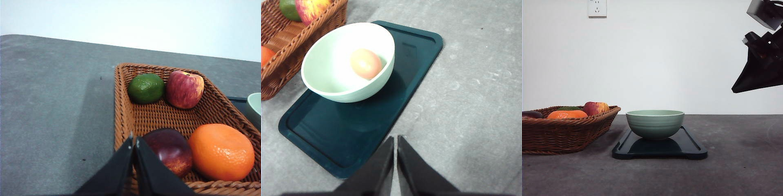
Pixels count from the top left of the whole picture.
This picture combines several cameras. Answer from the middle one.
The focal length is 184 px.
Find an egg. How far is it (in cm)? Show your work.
Position in the image: (366, 63)
Opposite edges: (355, 72), (374, 53)
Size in the image = sqrt((374 - 355)**2 + (72 - 53)**2) = 27 px
Actual size ~ 4.0 cm
Depth = focal length * actual size / size in the image = 184 * 4.0 / 27 = 27.3 cm
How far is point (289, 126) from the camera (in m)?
0.280
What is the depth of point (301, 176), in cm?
23.9
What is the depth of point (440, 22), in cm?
34.2
